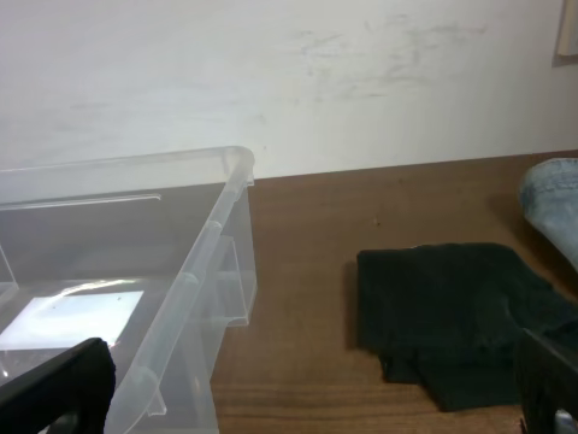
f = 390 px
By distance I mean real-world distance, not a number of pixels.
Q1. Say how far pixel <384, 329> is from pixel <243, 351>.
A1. ~116 mm

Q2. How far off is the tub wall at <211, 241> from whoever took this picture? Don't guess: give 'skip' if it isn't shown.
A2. ~221 mm

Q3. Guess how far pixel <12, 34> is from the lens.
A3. ~555 mm

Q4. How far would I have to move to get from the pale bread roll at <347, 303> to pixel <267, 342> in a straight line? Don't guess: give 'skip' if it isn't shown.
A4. skip

